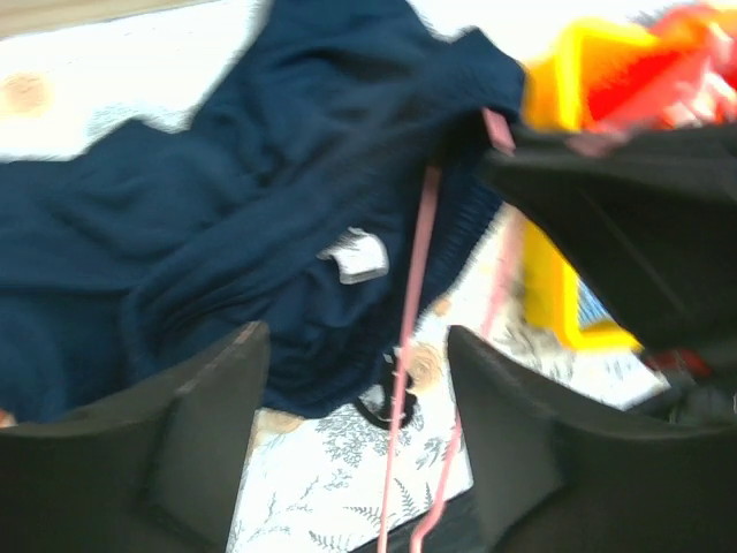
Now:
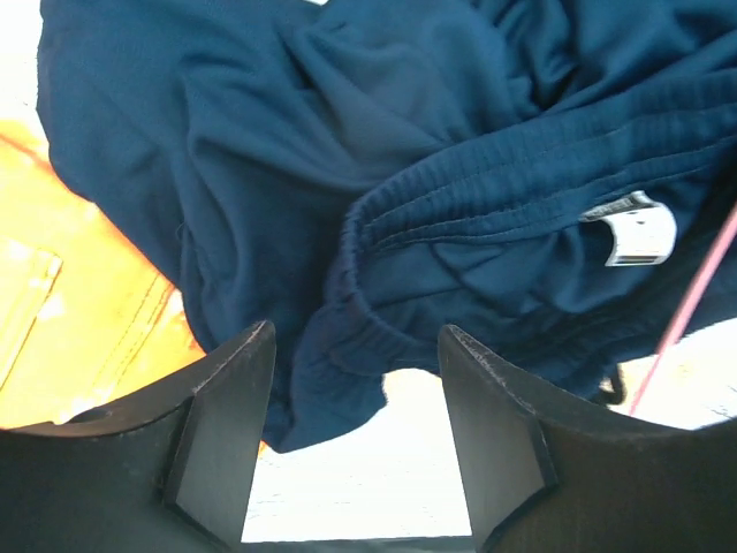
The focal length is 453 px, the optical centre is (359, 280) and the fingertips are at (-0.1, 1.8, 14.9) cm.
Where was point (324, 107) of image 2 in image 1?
[87, 236]
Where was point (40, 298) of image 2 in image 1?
out of view
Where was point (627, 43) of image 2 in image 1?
[300, 138]
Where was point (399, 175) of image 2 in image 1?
[161, 266]
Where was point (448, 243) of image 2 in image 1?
[230, 306]
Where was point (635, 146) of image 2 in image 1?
[331, 201]
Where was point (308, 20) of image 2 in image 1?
[60, 175]
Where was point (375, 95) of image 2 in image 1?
[130, 216]
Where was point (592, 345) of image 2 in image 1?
[367, 347]
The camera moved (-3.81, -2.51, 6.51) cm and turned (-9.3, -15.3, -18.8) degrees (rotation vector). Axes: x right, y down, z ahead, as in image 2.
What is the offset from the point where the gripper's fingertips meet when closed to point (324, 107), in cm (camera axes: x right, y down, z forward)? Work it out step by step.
In image 1: (87, 236)
Lens distortion: small
Corrected for the turn = (87, 236) rotated by (9.3, 15.3, 18.8) degrees = (260, 108)
Shift in x = 260 - 324 = -64 px
Pixels from centre = 260 - 359 = -99 px
Depth = (focal length × move right - pixels from centre × move ahead) / shift = (453 × (-3.81) - (-99) × 6.51) / (-64) = (-1725.93 - (-644.49)) / (-64) = -1081.44 / (-64) = 16.9 cm
Right of the camera = (x - centre x) × depth / focal length = (324 - 359) × 16.9 / 453 = -1.3 cm
Down from the camera = (y - centre y) × depth / focal length = (107 - 280) × 16.9 / 453 = -6.5 cm
From the fingertips = (right, down, depth) - fingertips = (-1.3, -6.5, 16.9) - (-0.1, 1.8, 14.9) = (-1.2, -8.3, 2.0) cm
Between the fingers? no
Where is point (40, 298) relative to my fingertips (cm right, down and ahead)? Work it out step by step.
In image 1: out of view, so can't triangulate
Depth ≈ 20.4 cm
Right of the camera ≈ -14.6 cm
Down from the camera ≈ 0.8 cm
From the fingertips = (right, down, depth) - fingertips = (-14.6, 0.8, 20.4) - (-0.1, 1.8, 14.9) = (-14.5, -1.0, 5.5) cm
Between the fingers? no
